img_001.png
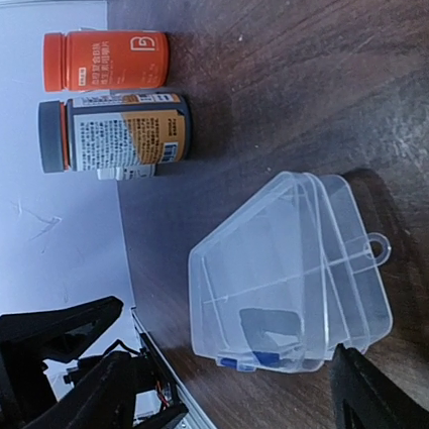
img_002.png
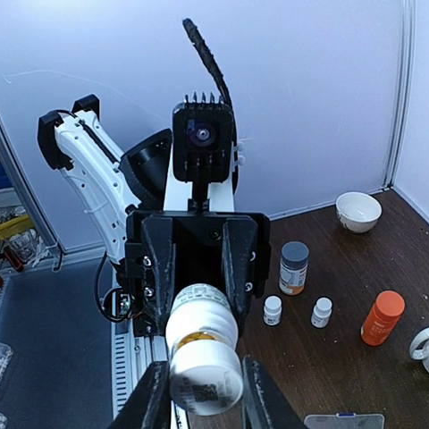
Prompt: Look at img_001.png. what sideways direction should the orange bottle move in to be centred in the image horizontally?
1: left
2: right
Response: 2

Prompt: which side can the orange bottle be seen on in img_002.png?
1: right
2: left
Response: 1

